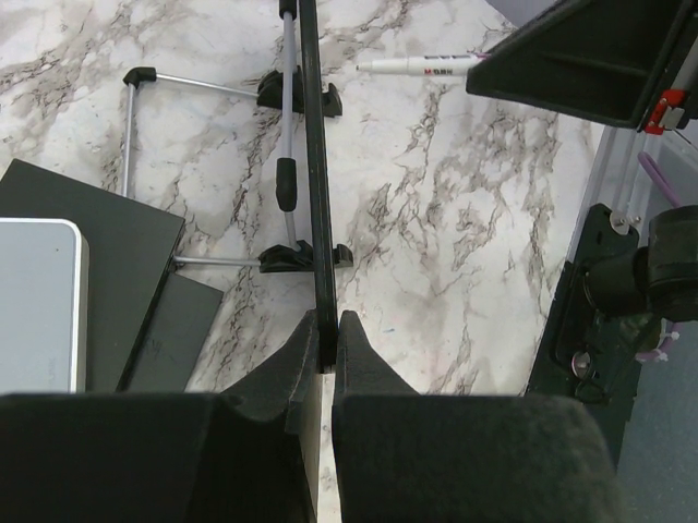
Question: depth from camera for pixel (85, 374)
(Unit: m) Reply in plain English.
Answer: 0.23 m from the camera.

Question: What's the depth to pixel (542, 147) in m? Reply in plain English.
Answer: I'd estimate 0.48 m.

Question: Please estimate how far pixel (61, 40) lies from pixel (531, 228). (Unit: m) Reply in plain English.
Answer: Somewhere around 0.44 m.

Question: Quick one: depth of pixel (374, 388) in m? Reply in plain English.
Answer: It's about 0.08 m away.

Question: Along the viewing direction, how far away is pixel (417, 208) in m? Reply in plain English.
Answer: Depth: 0.40 m.

